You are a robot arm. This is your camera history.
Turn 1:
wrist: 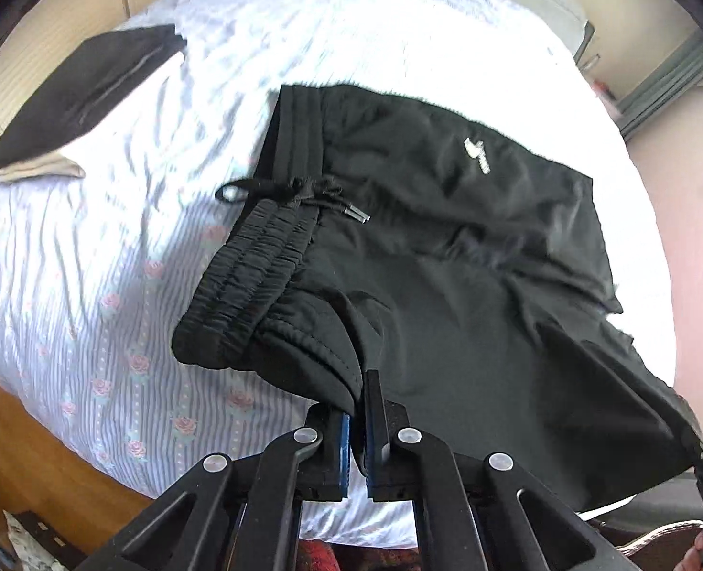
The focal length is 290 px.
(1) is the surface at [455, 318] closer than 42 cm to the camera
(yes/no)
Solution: yes
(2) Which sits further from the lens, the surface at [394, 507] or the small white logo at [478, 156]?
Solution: the small white logo at [478, 156]
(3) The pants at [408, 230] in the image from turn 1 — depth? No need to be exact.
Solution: 24 cm
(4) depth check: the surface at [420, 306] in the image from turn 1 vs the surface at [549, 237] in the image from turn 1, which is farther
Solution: the surface at [549, 237] in the image from turn 1
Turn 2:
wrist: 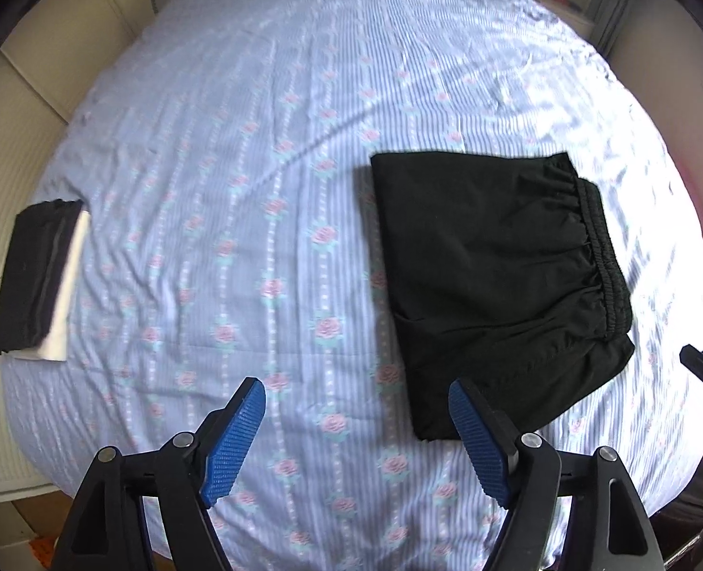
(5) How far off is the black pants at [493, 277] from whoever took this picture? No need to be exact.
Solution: 24 cm
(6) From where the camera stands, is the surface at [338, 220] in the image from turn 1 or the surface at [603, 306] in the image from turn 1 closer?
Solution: the surface at [338, 220] in the image from turn 1
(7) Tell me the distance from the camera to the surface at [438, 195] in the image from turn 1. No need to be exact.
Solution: 26 cm
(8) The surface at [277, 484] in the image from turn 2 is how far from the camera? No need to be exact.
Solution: 23 cm
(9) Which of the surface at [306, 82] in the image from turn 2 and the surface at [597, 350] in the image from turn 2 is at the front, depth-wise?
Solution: the surface at [597, 350] in the image from turn 2
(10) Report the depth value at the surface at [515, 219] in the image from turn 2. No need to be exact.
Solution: 25 cm
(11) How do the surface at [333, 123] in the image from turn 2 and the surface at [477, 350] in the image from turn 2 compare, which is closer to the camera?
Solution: the surface at [477, 350] in the image from turn 2
